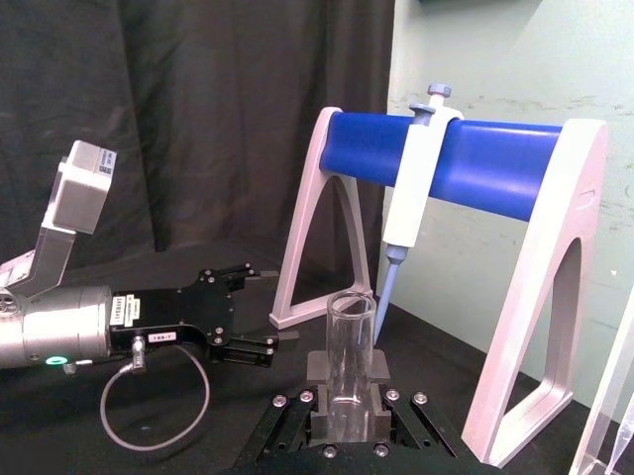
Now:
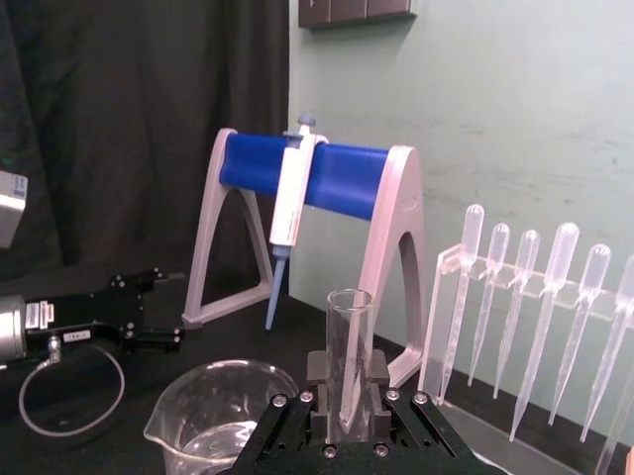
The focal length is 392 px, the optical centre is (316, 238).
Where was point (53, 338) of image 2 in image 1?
[138, 339]
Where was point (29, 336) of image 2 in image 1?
[113, 334]
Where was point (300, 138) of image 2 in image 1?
[431, 111]
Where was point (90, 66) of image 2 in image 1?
[189, 46]
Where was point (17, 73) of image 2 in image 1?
[121, 55]
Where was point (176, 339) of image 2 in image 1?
[269, 351]
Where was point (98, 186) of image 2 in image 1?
[191, 171]
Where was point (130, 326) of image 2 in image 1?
[218, 331]
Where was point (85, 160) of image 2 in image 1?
[179, 144]
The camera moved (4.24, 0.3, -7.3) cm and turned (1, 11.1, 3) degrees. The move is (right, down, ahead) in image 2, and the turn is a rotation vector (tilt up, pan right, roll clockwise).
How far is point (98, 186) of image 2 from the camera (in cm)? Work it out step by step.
In image 1: (191, 171)
Lens distortion: small
Without the rotation = (191, 171) rotated by (-1, -11.1, -3) degrees = (98, 182)
Disparity in y = 182 - 186 = -4 px, too small to triangulate
Depth by eye: about 74.6 cm
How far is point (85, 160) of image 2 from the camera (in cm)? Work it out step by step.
In image 1: (179, 144)
Lens distortion: small
Without the rotation = (179, 144) rotated by (-1, -11.1, -3) degrees = (82, 153)
Disparity in y = 153 - 160 = -7 px, too small to triangulate
Depth by eye: about 71.8 cm
